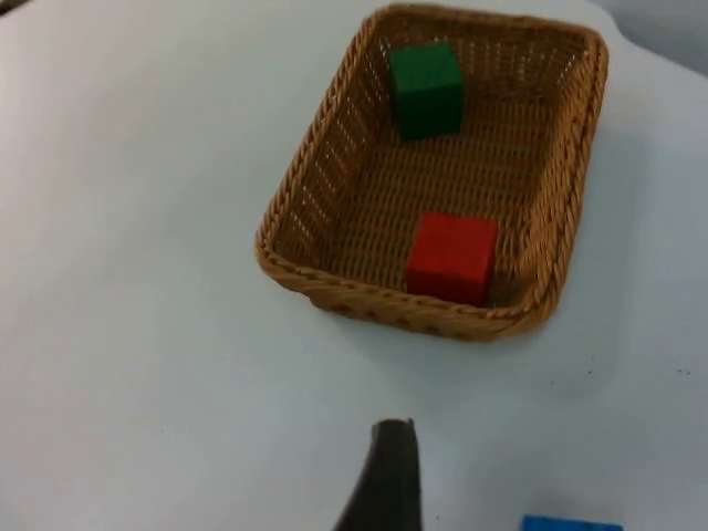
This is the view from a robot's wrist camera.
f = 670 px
### Distance of point (52, 86) from the lens?
65.4 cm

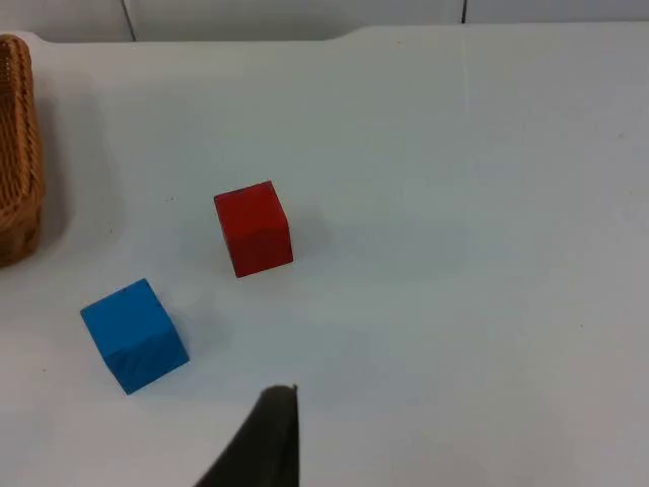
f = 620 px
### Distance of point (595, 73) from the lens?
63.9 cm

